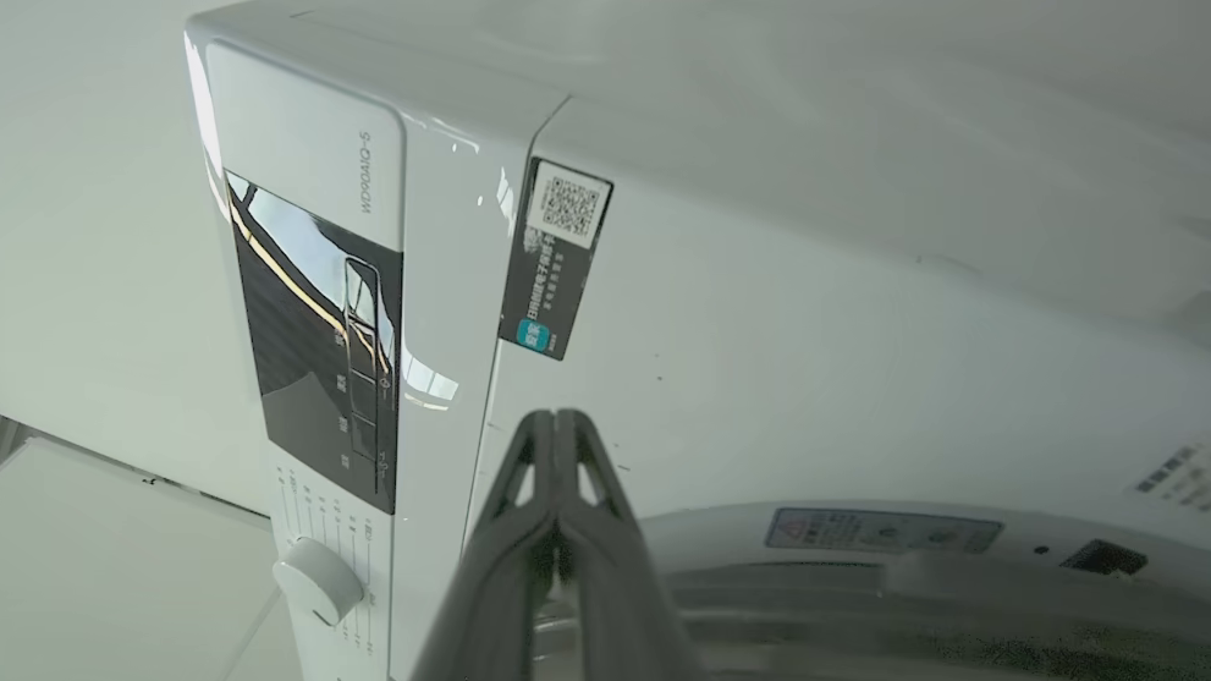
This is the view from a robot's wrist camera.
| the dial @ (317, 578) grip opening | 5.3 centimeters |
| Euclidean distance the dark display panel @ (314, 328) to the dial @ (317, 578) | 17.5 centimeters |
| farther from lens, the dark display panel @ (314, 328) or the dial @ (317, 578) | The dial |
